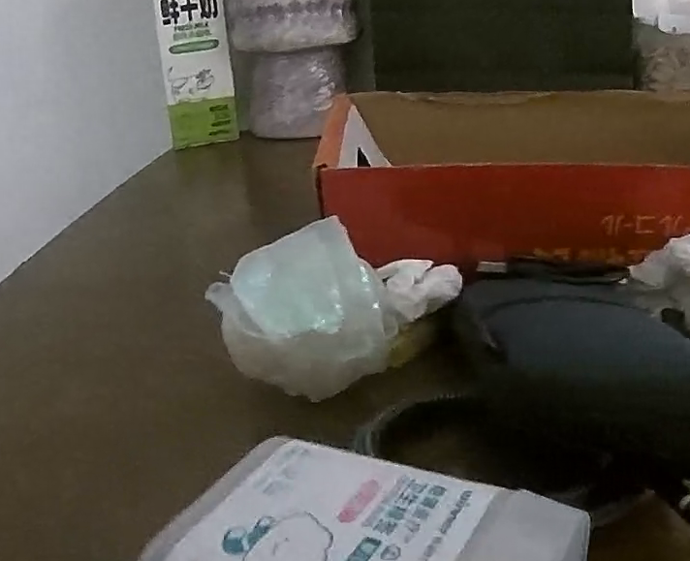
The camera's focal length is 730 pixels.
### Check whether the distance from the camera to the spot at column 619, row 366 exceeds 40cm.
no

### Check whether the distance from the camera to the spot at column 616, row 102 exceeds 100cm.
no

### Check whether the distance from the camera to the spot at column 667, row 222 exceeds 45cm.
no

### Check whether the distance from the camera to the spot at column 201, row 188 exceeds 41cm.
yes

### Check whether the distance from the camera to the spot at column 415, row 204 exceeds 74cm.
no

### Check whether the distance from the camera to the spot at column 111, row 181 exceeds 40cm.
yes

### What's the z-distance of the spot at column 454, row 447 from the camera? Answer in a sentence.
It's about 23.2cm away.

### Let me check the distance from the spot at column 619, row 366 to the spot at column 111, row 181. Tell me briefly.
81.5cm

